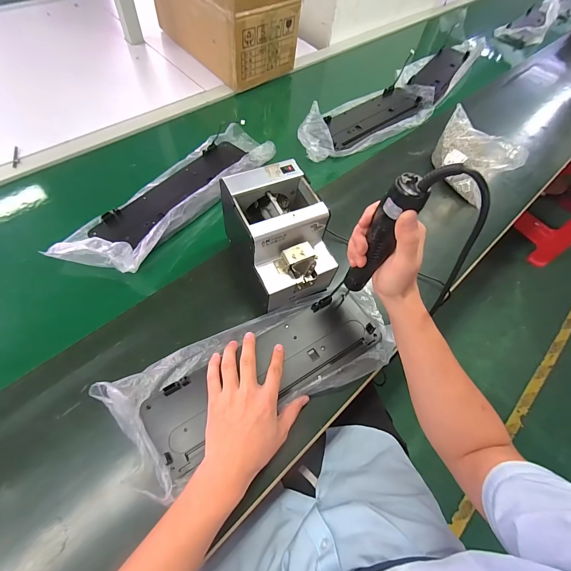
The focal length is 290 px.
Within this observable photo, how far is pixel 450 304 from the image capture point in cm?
127.6

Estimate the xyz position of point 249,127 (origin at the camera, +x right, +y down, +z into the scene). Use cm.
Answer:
(-10.8, -47.6, 88.8)

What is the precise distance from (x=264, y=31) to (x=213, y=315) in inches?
27.76

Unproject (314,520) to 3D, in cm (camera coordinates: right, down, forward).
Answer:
(4.0, 32.9, 41.2)

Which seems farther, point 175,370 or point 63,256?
point 63,256

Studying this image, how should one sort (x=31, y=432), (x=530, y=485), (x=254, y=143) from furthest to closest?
(x=254, y=143)
(x=31, y=432)
(x=530, y=485)

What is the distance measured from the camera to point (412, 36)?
1125mm

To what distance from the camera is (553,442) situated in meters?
1.09

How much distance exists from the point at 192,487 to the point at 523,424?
130.7 centimetres

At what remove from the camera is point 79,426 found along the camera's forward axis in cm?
39.5

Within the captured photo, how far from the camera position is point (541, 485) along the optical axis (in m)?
0.28

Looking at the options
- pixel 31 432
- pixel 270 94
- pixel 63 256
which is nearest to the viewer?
pixel 31 432

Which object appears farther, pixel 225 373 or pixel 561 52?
pixel 561 52

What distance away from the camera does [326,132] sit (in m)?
0.67

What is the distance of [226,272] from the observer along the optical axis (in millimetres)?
522

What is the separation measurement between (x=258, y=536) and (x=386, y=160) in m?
0.80

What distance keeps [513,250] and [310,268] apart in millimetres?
1341

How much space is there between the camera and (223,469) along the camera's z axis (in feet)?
1.12

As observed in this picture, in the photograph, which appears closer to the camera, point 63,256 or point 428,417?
point 428,417

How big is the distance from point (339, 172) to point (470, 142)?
300 millimetres

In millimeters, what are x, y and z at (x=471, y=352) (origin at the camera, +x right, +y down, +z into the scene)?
(768, 276, 1215)

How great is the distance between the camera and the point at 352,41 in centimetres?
98.1

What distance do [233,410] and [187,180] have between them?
1.548ft
